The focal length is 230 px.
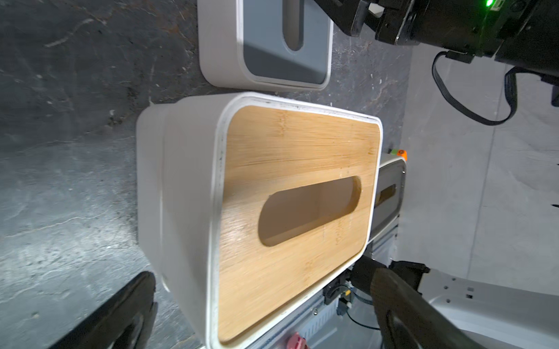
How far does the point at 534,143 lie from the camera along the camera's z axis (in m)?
0.525

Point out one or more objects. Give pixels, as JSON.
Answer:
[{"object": "box", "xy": [293, 208]}]

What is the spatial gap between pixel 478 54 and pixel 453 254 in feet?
2.129

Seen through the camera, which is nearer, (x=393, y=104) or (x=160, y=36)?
(x=160, y=36)

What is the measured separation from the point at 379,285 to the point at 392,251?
2.342 ft

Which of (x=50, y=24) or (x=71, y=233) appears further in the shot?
(x=71, y=233)

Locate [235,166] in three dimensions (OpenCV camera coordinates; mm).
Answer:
(-20, -4, 100)

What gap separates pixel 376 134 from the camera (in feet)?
0.674

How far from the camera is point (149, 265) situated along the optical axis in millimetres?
196

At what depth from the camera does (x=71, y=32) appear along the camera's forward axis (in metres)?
0.130

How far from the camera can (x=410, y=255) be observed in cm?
71.8

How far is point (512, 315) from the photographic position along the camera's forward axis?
1.018 feet

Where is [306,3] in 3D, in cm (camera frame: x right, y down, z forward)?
(2.4, -14.3, 19.7)

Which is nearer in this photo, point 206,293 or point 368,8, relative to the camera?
point 206,293

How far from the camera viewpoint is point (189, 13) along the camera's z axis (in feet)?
0.587

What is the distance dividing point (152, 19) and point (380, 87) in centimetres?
44.6

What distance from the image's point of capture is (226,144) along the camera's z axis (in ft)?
0.311
